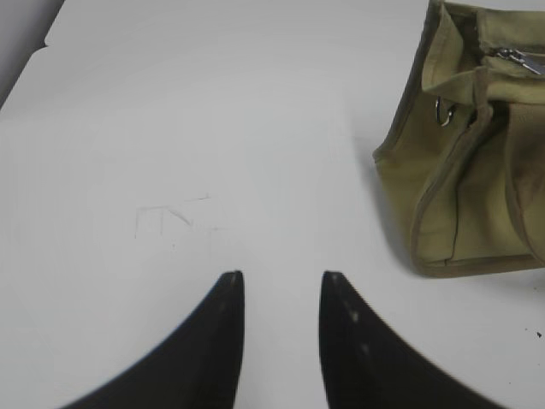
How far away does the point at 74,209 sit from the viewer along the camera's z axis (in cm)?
44.5

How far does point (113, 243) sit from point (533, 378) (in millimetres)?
385

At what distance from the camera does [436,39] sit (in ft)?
1.066

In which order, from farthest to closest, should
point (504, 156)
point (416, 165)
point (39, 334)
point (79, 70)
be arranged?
1. point (79, 70)
2. point (416, 165)
3. point (39, 334)
4. point (504, 156)

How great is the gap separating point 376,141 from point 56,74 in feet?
1.512

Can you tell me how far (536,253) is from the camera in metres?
0.327

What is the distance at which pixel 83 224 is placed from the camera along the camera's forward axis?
43.3cm

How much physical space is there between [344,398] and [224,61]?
1.989 ft

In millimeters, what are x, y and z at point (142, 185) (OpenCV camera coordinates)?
(-144, -21, 468)

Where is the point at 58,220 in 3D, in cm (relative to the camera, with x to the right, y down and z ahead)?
(-21.9, 1.6, 43.6)

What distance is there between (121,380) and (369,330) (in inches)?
1.86

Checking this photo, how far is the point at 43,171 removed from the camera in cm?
48.0

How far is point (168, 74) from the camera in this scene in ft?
1.992

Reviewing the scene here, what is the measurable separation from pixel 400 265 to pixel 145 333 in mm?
239

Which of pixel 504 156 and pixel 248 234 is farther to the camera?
pixel 248 234

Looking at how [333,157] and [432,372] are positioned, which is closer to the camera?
[432,372]

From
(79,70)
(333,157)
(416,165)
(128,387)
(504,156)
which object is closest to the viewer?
(128,387)

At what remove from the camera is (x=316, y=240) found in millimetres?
421

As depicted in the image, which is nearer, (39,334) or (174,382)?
(174,382)

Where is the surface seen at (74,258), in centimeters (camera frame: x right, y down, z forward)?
(-19.0, 5.2, 40.7)

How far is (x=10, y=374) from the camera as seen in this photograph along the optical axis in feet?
1.112

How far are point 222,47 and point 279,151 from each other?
0.254 m

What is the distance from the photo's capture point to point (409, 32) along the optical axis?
68.7 centimetres
